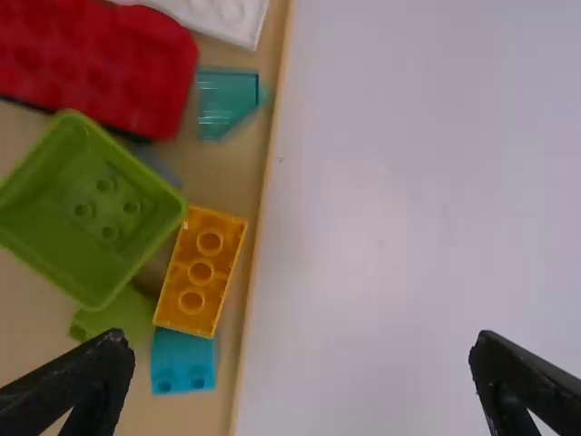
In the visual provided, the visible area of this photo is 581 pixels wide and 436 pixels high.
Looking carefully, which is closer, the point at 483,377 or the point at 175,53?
the point at 483,377

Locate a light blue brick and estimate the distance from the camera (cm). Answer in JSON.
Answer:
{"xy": [183, 362], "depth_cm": 18.2}

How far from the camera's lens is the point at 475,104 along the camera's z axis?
217 mm

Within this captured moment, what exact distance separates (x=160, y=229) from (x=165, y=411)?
123 millimetres

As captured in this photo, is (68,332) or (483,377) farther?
(68,332)

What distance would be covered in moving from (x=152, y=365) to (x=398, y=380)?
154mm

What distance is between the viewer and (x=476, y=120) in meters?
0.219

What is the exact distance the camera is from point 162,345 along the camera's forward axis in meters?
0.183

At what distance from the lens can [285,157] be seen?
207 millimetres

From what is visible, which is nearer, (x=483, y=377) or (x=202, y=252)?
(x=483, y=377)

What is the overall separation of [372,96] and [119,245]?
16.1 centimetres

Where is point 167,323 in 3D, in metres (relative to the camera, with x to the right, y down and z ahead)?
(-0.067, 0.052, 0.179)

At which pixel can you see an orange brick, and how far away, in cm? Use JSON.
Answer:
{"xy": [201, 271], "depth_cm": 18.3}

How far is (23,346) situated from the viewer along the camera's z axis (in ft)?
0.657

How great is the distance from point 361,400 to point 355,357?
3.1 cm

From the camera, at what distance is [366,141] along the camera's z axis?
212 mm

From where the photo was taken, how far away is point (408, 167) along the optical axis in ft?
0.712

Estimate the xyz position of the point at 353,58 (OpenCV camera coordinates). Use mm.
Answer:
(32, -95, 205)

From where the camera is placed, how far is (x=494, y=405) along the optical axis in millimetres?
84

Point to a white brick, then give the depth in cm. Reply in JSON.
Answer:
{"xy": [228, 16], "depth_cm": 18.0}
